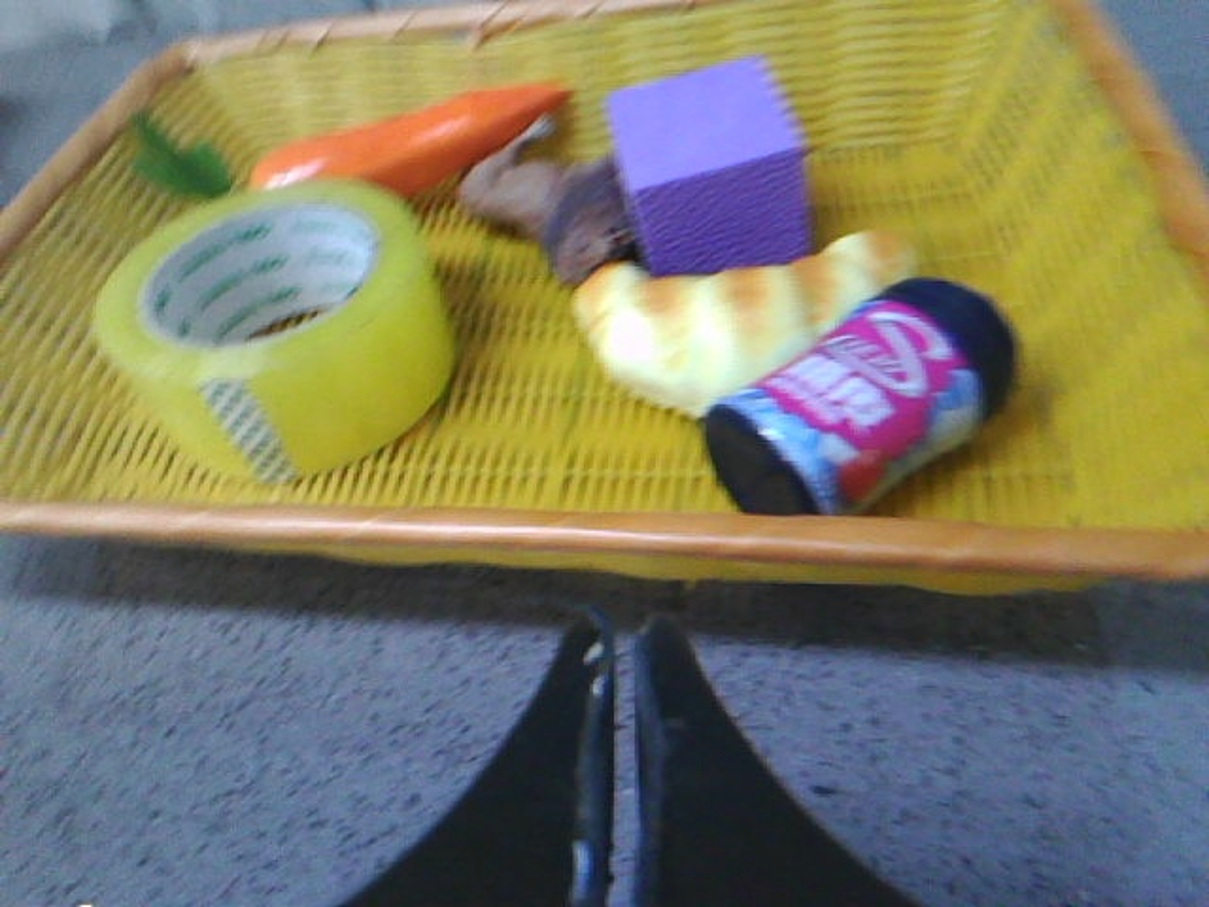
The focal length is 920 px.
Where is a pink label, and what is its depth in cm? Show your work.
Position in the image: (860, 397)
Endpoints: (828, 333), (919, 439)
Apparent size = √((919 - 828)² + (439 - 333)²) = 140 px
Actual size ≈ 3.8 cm
Depth = focal length · actual size / apparent size = 920 · 3.8 / 140 = 25.0 cm
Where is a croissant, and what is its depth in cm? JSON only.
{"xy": [728, 312], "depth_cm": 28.4}
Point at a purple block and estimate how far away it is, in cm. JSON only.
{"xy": [709, 169], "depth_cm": 30.6}
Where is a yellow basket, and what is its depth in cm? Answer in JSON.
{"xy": [569, 539], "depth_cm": 20.2}
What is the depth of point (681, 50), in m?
0.392
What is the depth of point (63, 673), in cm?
28.8
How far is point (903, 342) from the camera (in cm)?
24.8
